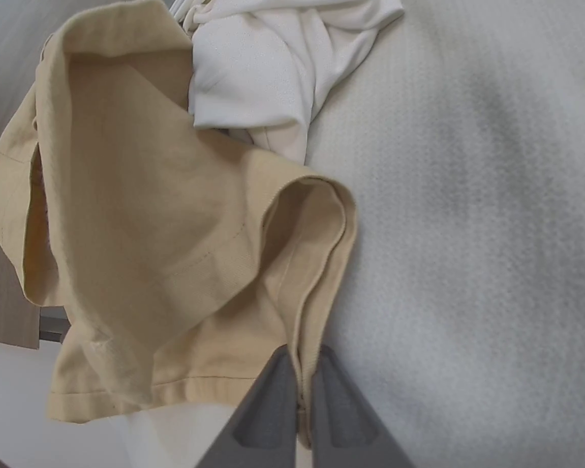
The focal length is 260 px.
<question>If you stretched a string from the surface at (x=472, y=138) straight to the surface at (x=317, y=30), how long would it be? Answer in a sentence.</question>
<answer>I get 7.4 centimeters.</answer>
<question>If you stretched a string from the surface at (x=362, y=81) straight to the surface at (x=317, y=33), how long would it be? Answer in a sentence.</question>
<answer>I get 2.8 centimeters.</answer>
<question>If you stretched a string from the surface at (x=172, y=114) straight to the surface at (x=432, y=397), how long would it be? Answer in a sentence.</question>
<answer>I get 13.6 centimeters.</answer>
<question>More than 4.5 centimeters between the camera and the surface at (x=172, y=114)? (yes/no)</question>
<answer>yes</answer>
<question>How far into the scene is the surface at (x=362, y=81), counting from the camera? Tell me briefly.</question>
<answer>Approximately 8.6 centimeters.</answer>
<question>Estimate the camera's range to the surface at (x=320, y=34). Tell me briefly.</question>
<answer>Maybe 8.7 centimeters.</answer>
